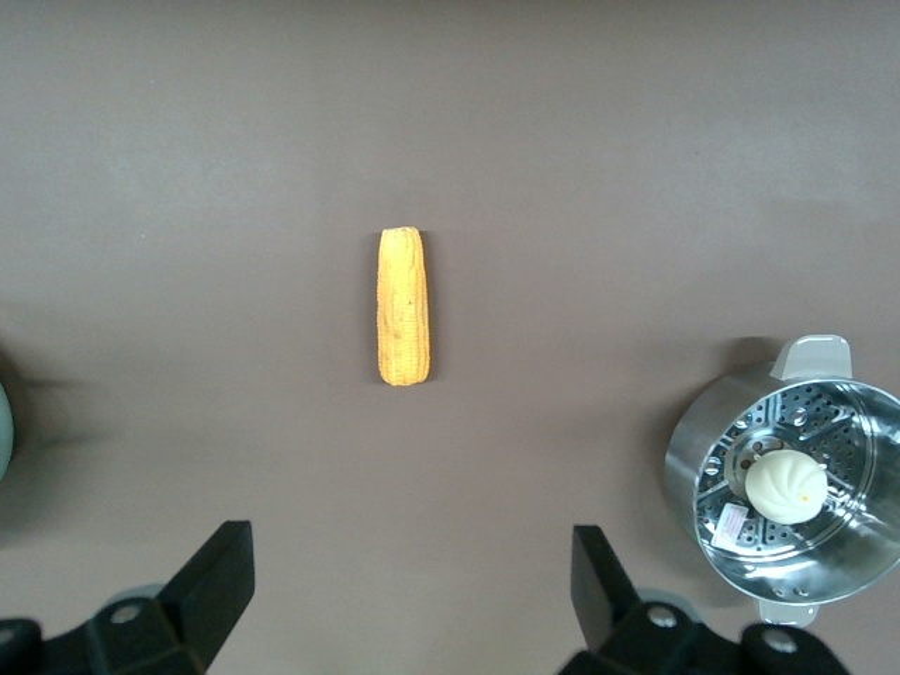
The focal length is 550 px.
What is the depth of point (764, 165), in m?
0.541
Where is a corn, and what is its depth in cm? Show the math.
Position in the image: (401, 324)
Edges: (399, 228), (405, 385)
Apparent size = sqrt((405 - 399)^2 + (385 - 228)^2) = 157 px
True size ≈ 15.2 cm
Distance = focal length * true size / apparent size = 550 * 15.2 / 157 = 53.2 cm
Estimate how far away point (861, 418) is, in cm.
54.8
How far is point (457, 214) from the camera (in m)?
0.547
